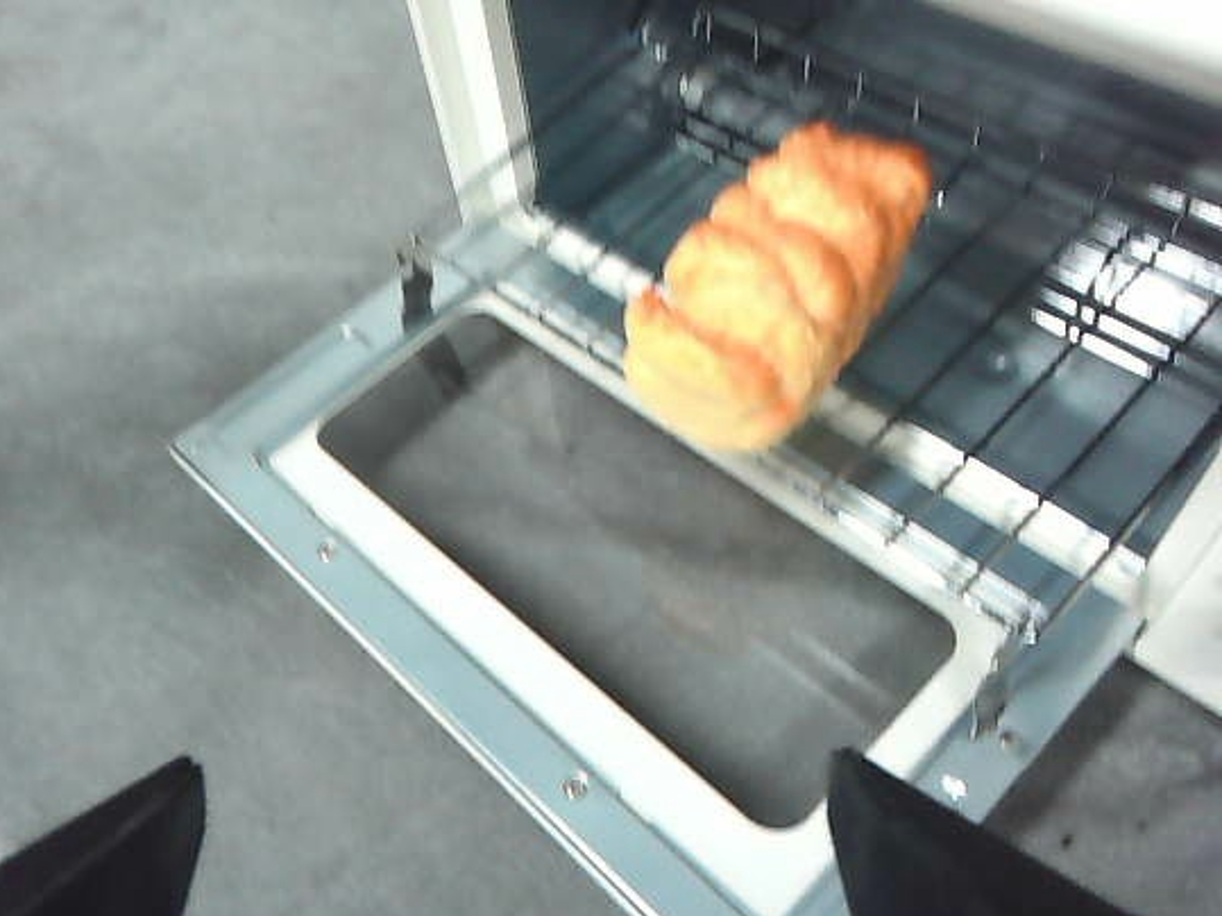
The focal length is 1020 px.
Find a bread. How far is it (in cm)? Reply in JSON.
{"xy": [776, 284], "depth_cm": 27.8}
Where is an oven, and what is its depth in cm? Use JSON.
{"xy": [649, 624], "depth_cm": 36.4}
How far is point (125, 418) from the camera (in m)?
0.457
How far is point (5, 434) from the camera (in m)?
0.462
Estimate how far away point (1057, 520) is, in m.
0.298
